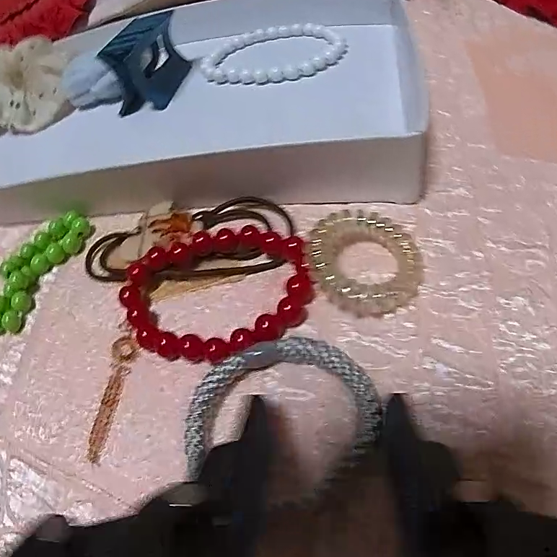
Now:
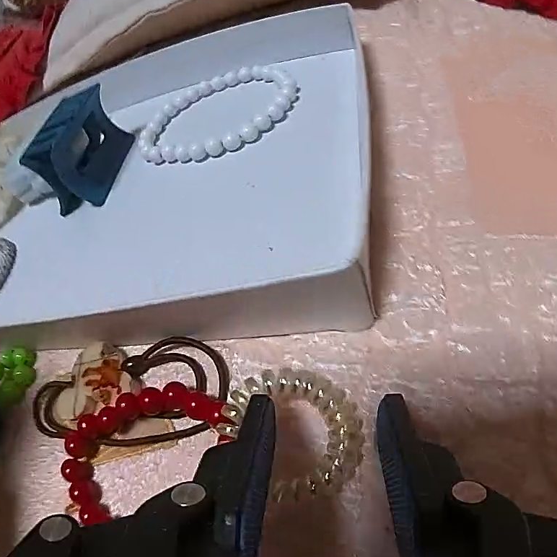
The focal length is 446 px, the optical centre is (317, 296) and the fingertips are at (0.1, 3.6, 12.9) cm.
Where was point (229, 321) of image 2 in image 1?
[298, 185]
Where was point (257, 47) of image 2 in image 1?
[308, 10]
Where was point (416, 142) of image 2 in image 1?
[447, 93]
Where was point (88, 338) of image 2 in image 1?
[157, 193]
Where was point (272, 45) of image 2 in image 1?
[322, 11]
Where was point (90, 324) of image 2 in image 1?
[164, 171]
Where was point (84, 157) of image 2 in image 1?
[149, 69]
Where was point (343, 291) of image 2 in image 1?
[402, 164]
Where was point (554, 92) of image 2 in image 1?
out of view
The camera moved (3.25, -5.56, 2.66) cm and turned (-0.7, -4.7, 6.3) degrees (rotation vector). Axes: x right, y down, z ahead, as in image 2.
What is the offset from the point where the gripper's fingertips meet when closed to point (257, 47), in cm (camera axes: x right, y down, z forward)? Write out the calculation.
In image 1: (308, 10)
Lens distortion: significant, but it mostly cancels in the depth
Without the rotation = (308, 10) rotated by (0.7, 4.7, -6.3) degrees = (313, 3)
Parallax in x = 313 - 257 = 56 px
Pixels from centre = 313 - 317 = -4 px
Depth = (focal length * move right - pixels from centre * move ahead) / parallax = (446 * 3.25 - (-4) * 2.66) / 56 = (1449.5 - (-10.64)) / 56 = 1460.14 / 56 = 26.1 cm
Right of the camera: about -4.0 cm
Down from the camera: about -16.6 cm
From the fingertips = (right, down, depth) - fingertips = (-4.0, -16.6, 26.1) - (0.1, 3.6, 12.9) = (-4.1, -20.2, 13.2) cm
Between the fingers? no
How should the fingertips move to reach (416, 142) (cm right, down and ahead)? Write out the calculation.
In image 1: (447, 93)
Lens distortion: too large to triangulate
Depth by eye: about 18.8 cm
Right of the camera: about 4.5 cm
Down from the camera: about -6.9 cm
From the fingertips = (right, down, depth) - fingertips = (4.5, -6.9, 18.8) - (0.1, 3.6, 12.9) = (4.4, -10.5, 5.9) cm
Between the fingers? no
